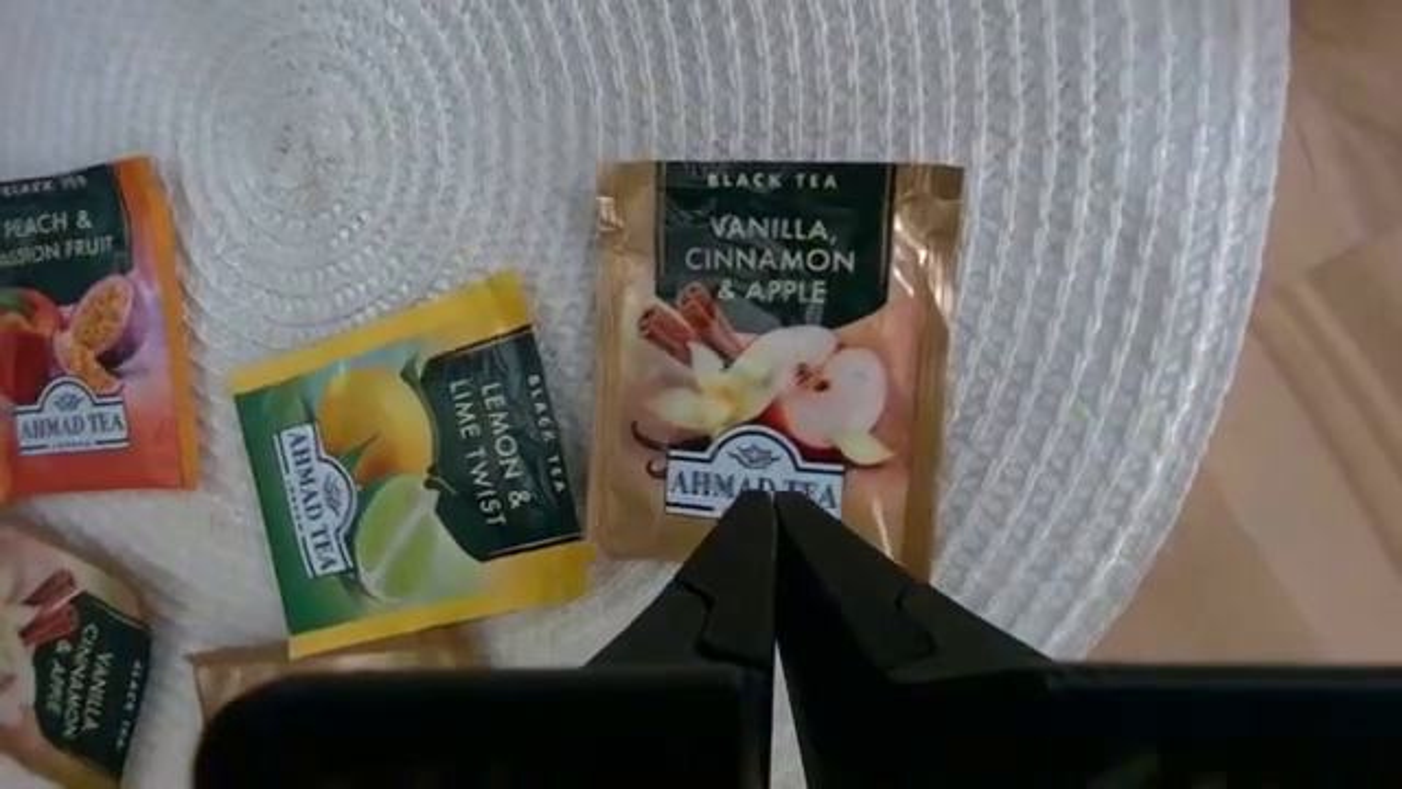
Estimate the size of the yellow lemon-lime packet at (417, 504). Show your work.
Real size ≈ 6.5 cm
Endpoints: (376, 320), (445, 623)
Size in the image = √((445 - 376)² + (623 - 320)²) = 311 px
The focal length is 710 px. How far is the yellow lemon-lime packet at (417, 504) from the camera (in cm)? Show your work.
Depth = focal length × real size / size in the image = 710 × 6.5 / 311 = 14.8 cm
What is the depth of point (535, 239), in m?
0.14
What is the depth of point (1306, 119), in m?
0.11
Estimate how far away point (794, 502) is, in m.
0.10
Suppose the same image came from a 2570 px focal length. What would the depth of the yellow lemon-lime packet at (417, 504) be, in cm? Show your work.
Depth = focal length × real size / size in the image = 2570 × 6.5 / 311 = 53.7 cm
